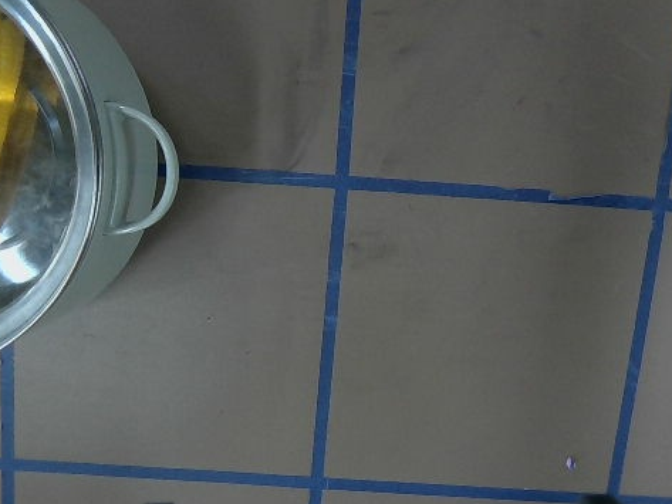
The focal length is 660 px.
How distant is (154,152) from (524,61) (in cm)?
26.5

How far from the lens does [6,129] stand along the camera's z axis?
403 mm

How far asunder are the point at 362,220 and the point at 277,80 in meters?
0.12

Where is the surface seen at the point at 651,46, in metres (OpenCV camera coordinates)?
(0.223, -0.146, 0.469)

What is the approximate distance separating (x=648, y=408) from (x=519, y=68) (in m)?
0.28

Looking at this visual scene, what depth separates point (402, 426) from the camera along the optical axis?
513 millimetres

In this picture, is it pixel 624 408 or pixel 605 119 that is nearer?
pixel 605 119

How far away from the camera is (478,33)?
0.47 meters

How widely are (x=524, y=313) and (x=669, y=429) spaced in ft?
0.50

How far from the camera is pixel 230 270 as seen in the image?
49.0cm

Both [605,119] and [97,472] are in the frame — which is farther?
[97,472]

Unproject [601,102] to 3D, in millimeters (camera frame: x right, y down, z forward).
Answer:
(191, -107, 475)

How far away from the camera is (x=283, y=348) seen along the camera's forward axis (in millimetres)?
501

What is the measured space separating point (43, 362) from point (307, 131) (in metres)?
0.27

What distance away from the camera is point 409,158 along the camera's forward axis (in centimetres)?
47.9

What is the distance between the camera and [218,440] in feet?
1.68

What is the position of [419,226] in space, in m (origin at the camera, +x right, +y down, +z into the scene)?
(0.062, -0.019, 0.488)

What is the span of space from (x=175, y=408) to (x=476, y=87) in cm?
33.0

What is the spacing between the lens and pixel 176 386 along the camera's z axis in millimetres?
504

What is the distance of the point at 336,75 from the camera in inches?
18.45
